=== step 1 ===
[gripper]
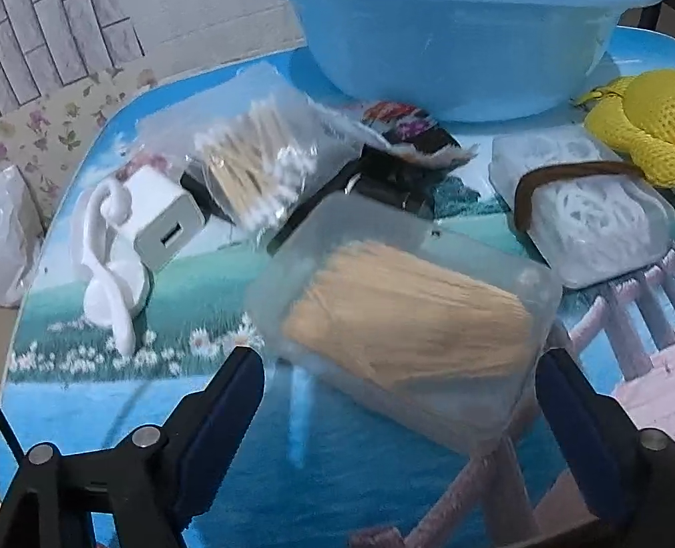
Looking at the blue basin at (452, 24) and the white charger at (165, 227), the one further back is the white charger.
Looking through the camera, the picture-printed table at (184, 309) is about 174 mm away.
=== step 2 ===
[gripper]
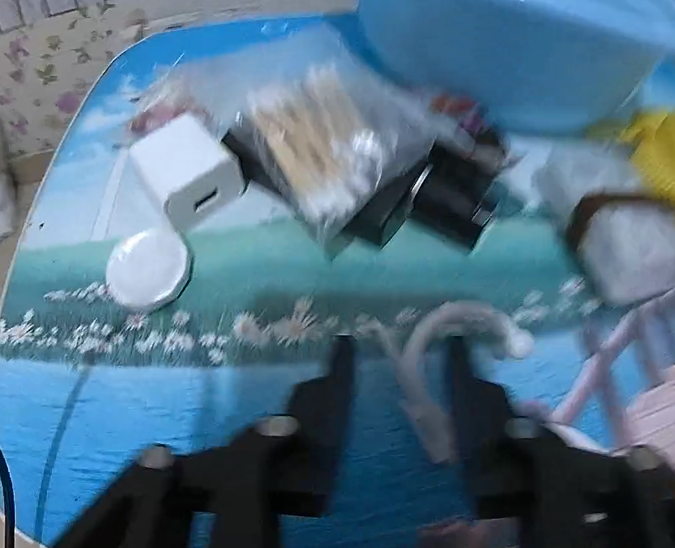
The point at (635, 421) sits 125 mm from the camera.
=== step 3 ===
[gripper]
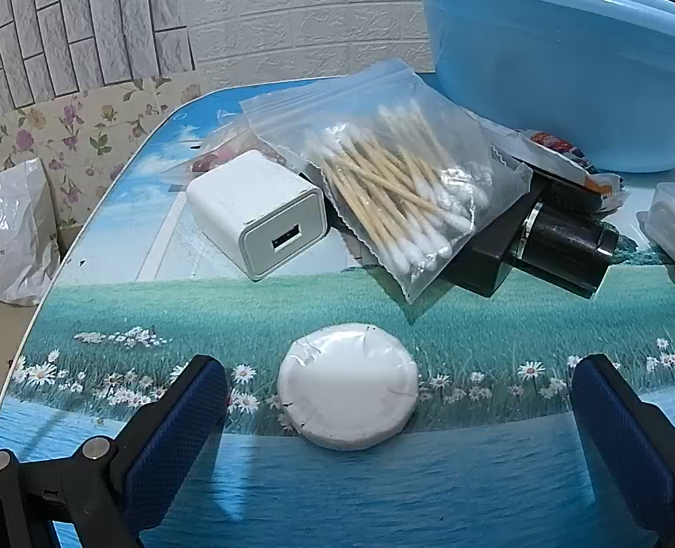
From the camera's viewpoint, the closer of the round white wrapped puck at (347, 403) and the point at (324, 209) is the round white wrapped puck at (347, 403).
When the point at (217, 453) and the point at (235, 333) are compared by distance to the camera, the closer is the point at (217, 453).
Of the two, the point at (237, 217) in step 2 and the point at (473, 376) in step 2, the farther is the point at (237, 217) in step 2.
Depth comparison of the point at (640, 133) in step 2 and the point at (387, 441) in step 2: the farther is the point at (640, 133) in step 2.
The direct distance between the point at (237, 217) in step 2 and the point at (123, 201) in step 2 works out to 66 mm.
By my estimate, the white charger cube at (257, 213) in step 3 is 139 mm from the camera.
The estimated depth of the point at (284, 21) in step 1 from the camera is 664 mm.
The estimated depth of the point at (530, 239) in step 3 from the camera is 126 mm.
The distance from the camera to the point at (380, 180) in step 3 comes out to 130 mm.
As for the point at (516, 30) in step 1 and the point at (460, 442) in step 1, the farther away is the point at (516, 30) in step 1.
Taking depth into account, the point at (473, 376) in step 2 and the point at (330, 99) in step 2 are 128 mm apart.
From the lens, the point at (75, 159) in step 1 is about 846 mm away.
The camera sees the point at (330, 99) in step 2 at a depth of 165 mm.
